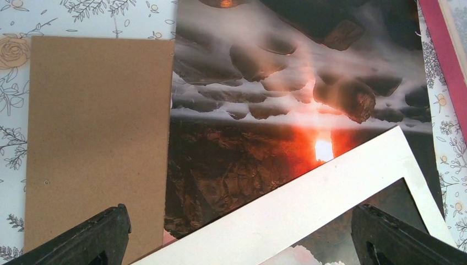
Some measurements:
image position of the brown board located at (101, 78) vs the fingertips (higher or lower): higher
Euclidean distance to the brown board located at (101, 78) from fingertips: 0.174 meters
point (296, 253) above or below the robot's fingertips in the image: below
